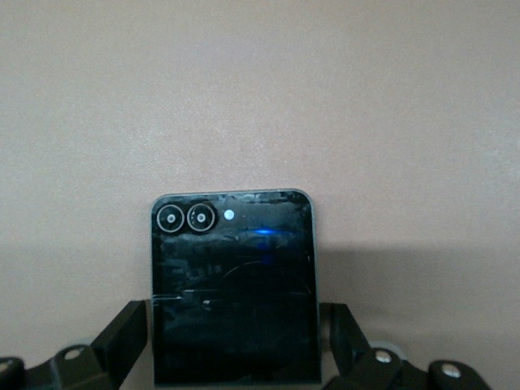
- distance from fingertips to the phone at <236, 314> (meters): 0.033
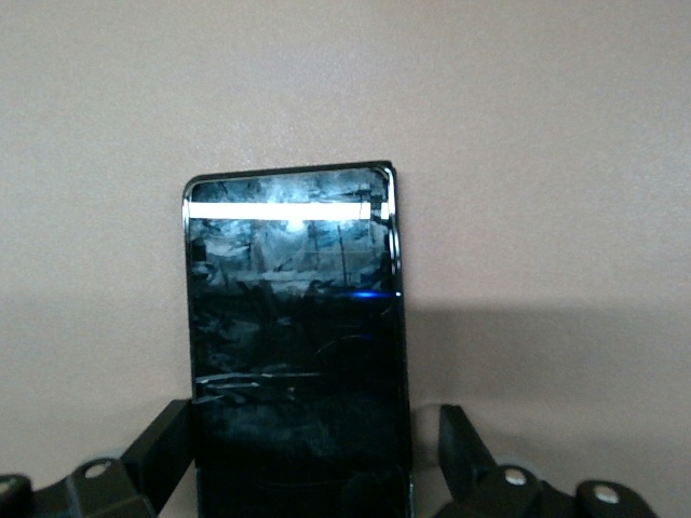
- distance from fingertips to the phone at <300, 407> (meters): 0.028
